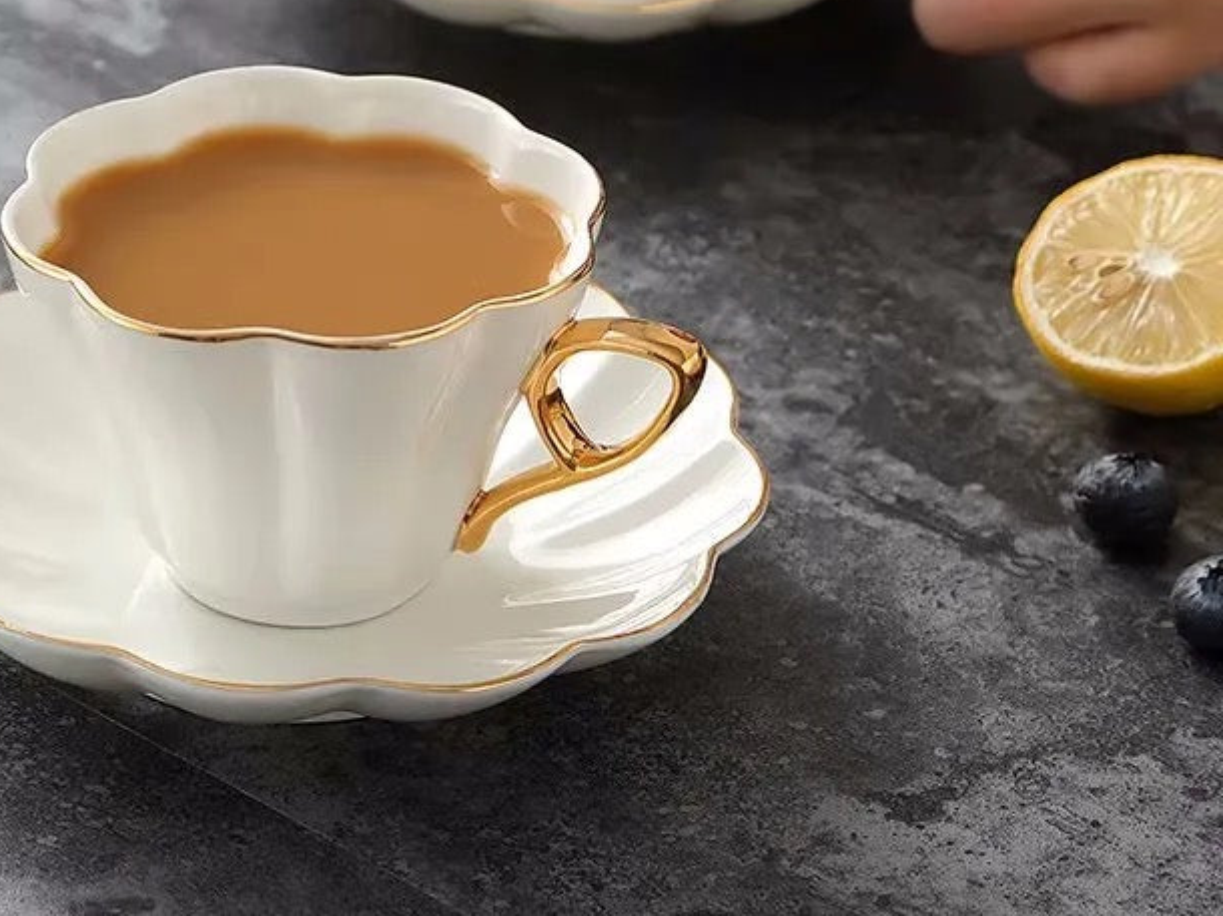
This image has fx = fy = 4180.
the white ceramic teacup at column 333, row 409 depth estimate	632 millimeters
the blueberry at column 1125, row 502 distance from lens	693 millimeters
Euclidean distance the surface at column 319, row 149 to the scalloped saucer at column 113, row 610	82 millimeters
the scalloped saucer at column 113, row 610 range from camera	663 millimeters
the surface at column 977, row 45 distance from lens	827 millimeters
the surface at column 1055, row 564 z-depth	695 millimeters
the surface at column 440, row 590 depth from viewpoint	672 millimeters
